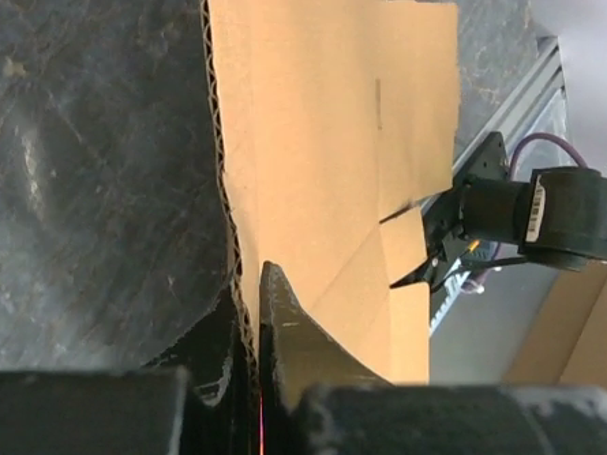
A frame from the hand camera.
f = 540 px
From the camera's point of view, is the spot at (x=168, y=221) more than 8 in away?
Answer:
Yes.
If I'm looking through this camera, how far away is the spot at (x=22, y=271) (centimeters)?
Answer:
25.4 cm.
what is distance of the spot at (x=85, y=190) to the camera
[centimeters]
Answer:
27.1 cm.
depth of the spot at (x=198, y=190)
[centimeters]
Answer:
32.5 cm.
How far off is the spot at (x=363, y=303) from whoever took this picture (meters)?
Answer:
0.416 m.
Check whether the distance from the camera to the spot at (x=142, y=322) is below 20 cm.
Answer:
No.
